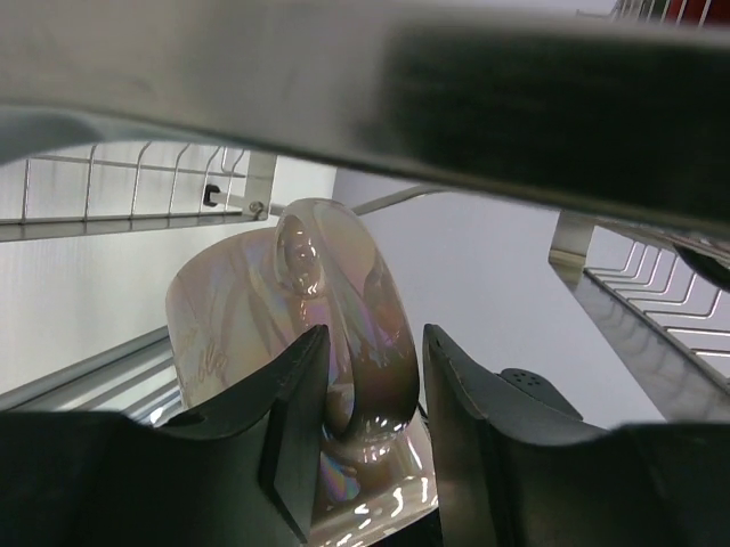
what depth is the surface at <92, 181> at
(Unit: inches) 12.7 inches
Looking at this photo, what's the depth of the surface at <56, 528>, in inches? 1.2 inches
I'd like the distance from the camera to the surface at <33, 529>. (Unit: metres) 0.029 metres
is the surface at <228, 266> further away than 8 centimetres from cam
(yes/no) yes
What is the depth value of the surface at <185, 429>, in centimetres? 6.3 centimetres
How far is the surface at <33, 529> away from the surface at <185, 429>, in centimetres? 3.5 centimetres
